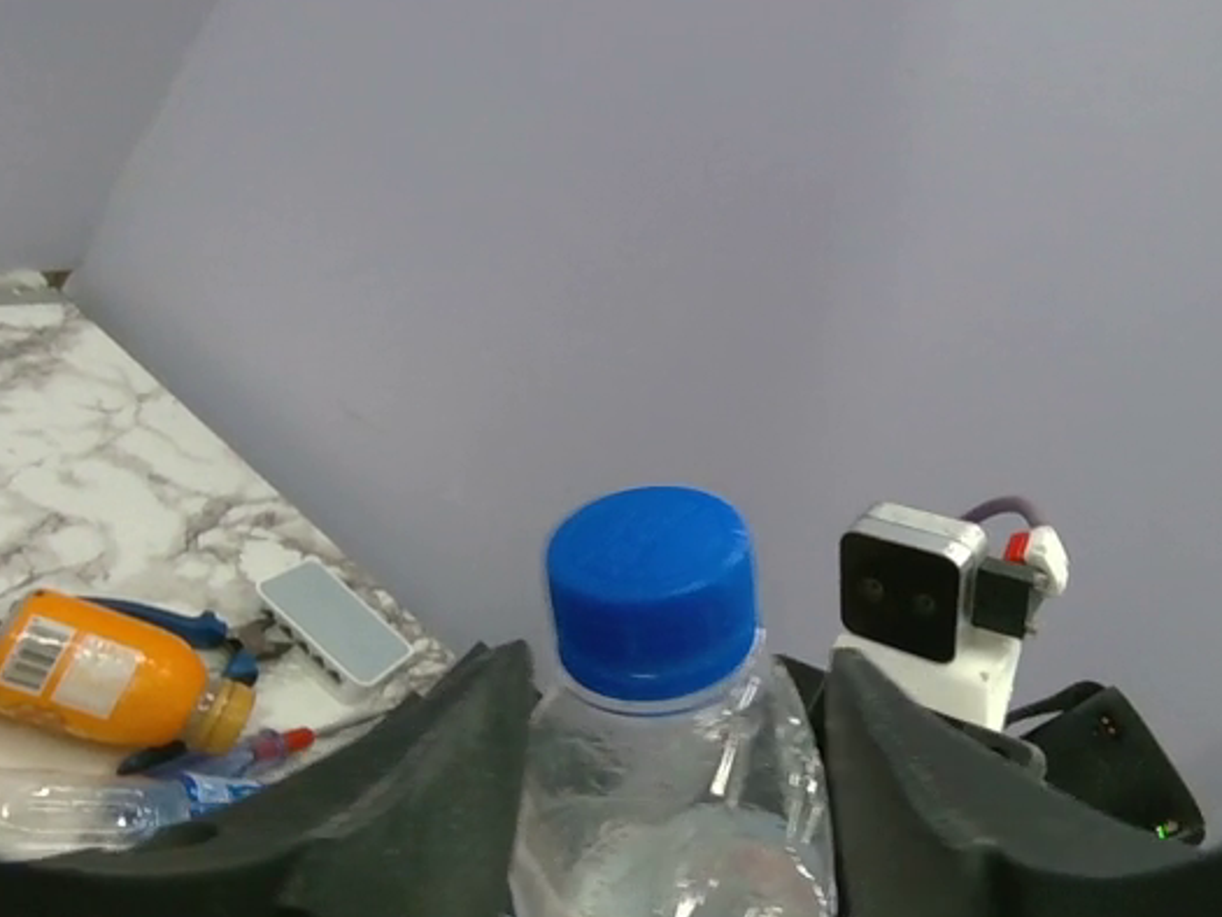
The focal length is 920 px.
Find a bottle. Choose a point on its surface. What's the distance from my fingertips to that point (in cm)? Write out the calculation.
Where the fingertips would meet: pixel (678, 669), depth ~ 14.9 cm
Bottle: pixel (73, 669), depth ~ 43.6 cm
Forward = object depth - fingertip depth = 43.6 - 14.9 = 28.7 cm
Right of the fingertips ~ -30.6 cm
Down from the fingertips ~ 3.7 cm
Distance = sqrt(forward**2 + right**2 + down**2) = sqrt(28.7**2 + (-30.6)**2 + 3.7**2) = 42.1 cm
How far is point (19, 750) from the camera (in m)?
0.449
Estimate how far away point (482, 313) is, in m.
0.695
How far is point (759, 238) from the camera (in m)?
0.636
